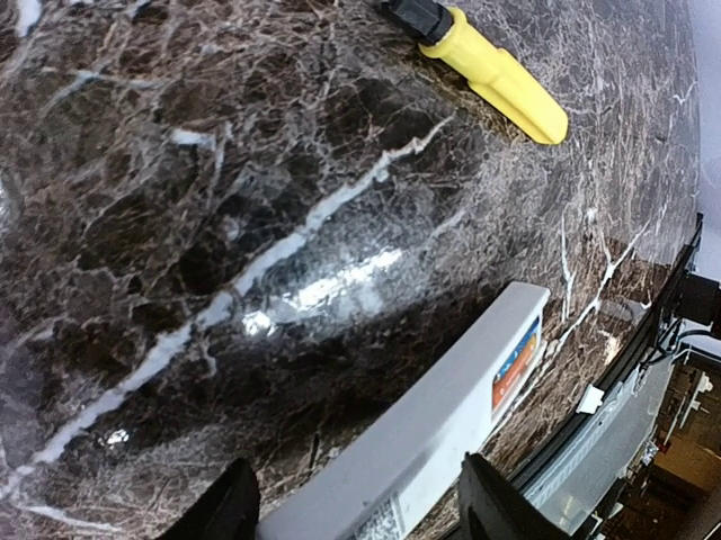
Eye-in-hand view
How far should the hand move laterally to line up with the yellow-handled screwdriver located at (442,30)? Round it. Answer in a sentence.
The side-to-side move that centers the gripper on the yellow-handled screwdriver located at (442,30) is 1 in to the right.
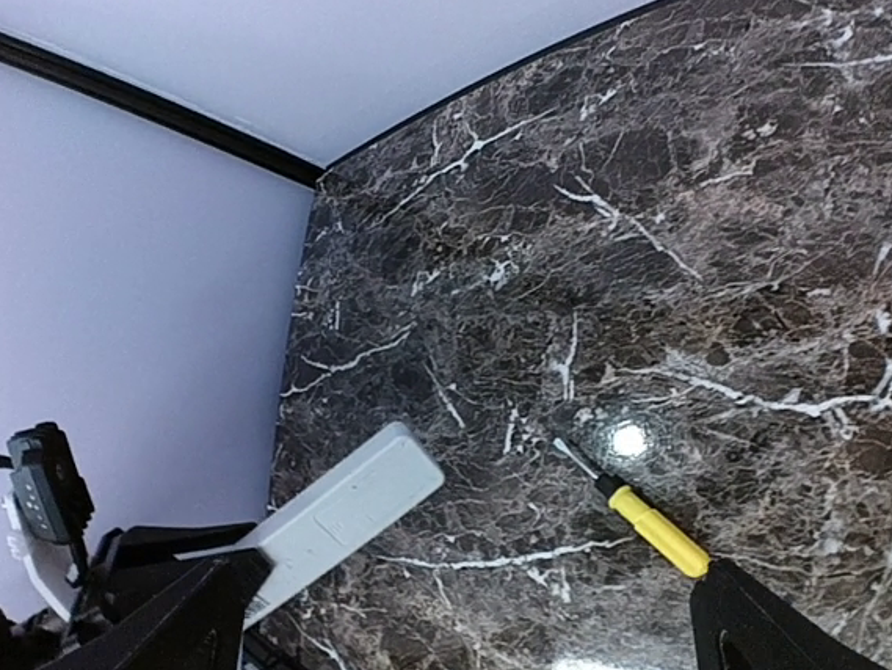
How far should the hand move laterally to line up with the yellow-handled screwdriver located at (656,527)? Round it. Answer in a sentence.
The side-to-side move that centers the gripper on the yellow-handled screwdriver located at (656,527) is 5 in to the right.
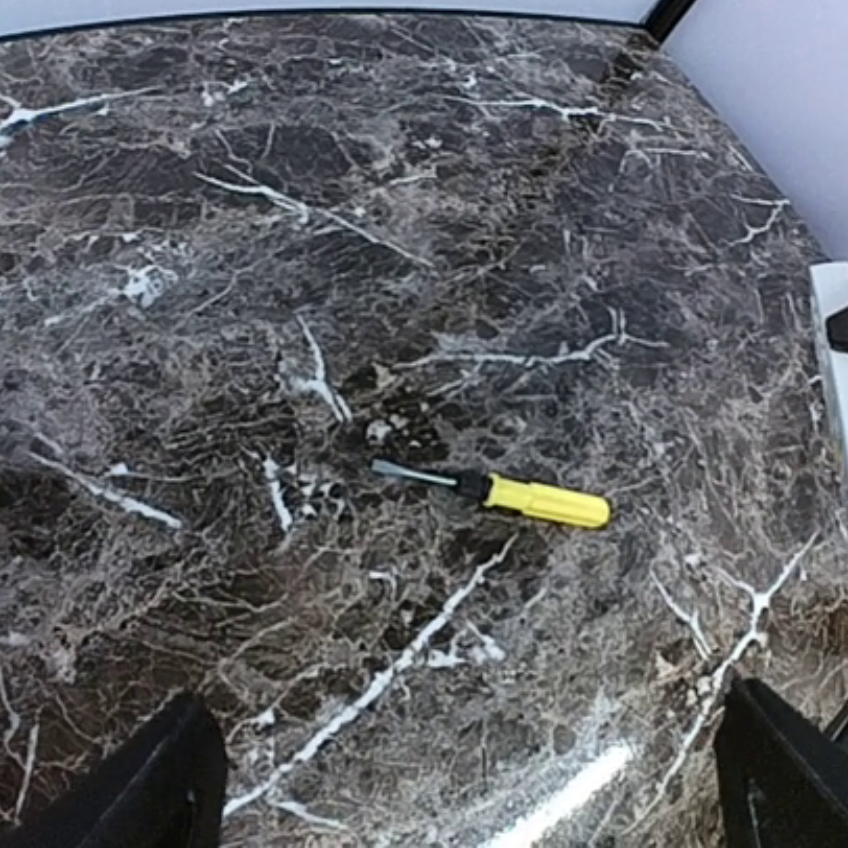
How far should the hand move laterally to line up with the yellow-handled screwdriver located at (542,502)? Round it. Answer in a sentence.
The side-to-side move that centers the gripper on the yellow-handled screwdriver located at (542,502) is 2 in to the right.
